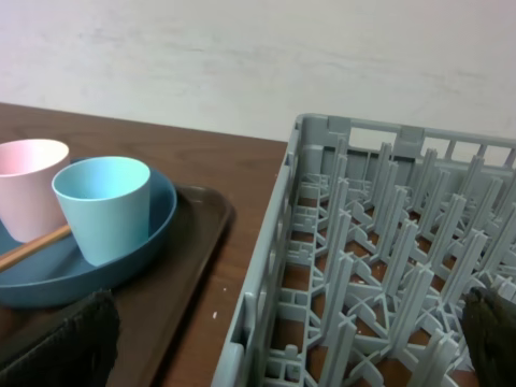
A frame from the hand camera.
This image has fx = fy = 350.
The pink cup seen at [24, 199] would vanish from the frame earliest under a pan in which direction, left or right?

right

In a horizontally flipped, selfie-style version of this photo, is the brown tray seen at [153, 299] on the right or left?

right

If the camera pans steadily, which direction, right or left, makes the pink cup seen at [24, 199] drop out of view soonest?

right

